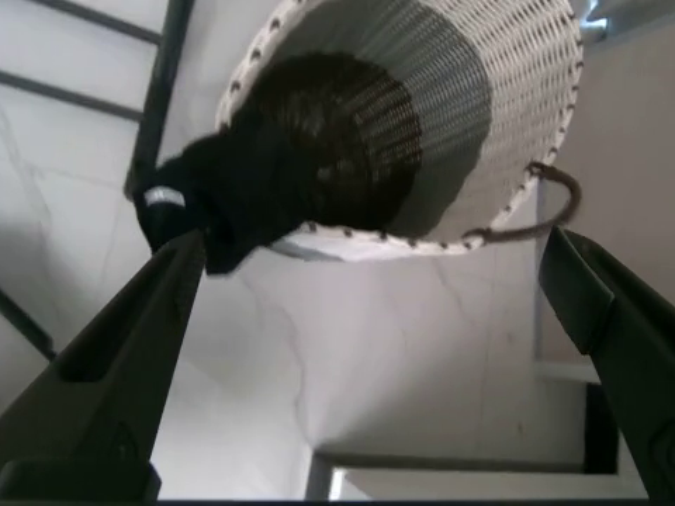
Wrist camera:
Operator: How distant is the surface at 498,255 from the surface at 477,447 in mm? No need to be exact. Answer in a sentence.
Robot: I get 443 millimetres.
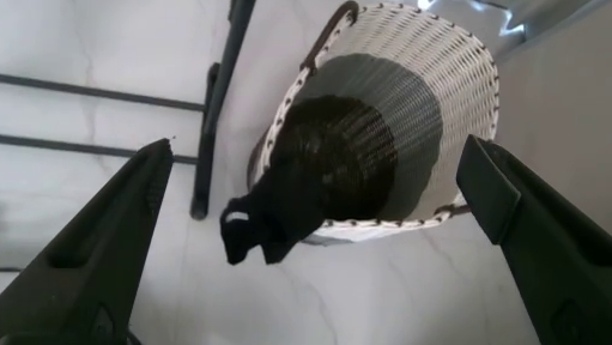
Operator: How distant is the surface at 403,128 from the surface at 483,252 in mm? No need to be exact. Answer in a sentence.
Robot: I get 476 millimetres.
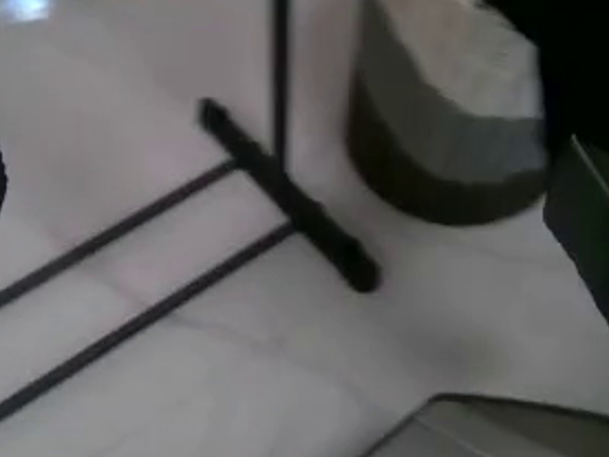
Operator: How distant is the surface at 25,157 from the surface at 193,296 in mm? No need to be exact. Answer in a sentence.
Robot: I get 372 millimetres.
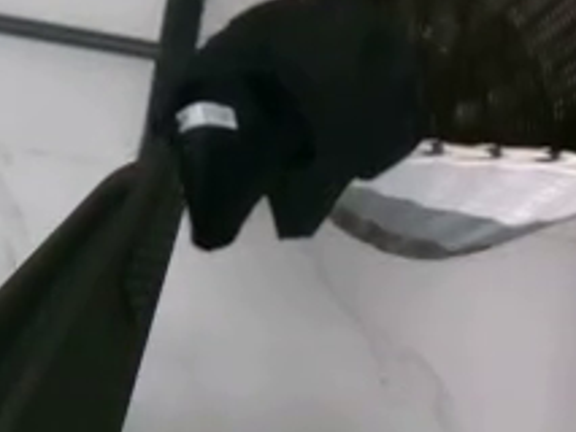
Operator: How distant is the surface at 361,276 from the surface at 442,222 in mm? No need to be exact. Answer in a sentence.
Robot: I get 245 millimetres.
